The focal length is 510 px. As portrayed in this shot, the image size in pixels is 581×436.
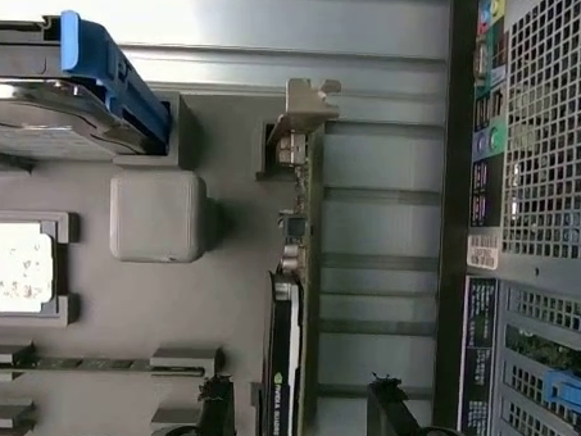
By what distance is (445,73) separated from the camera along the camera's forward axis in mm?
311

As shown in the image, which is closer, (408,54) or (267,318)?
(267,318)

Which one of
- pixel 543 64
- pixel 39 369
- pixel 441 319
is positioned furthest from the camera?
pixel 441 319

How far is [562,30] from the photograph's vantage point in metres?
0.211

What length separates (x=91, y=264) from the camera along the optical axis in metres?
0.294

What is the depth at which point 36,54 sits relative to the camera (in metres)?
0.147

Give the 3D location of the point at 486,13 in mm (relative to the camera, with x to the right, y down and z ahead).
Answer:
(106, -110, 281)

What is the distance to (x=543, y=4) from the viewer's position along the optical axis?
229 mm

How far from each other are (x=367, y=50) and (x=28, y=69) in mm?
211

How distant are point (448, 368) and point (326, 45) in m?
0.204

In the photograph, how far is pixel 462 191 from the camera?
0.291 m

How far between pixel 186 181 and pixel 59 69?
0.049 metres

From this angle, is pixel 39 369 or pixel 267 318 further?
pixel 39 369

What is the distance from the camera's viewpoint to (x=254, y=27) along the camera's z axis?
30.7 cm

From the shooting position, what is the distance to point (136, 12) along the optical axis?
30.5 centimetres

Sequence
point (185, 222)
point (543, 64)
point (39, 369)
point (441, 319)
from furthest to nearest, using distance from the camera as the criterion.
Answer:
point (441, 319), point (39, 369), point (543, 64), point (185, 222)

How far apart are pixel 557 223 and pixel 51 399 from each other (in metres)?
0.284

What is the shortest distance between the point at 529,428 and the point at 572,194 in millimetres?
130

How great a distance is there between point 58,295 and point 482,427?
0.256m

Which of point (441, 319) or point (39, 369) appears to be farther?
point (441, 319)

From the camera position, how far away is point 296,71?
0.308 meters

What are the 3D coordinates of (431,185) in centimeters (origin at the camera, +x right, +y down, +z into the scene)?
(8.5, -1.9, 30.9)

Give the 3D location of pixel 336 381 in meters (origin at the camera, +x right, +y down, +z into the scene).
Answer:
(0.028, 0.100, 0.306)
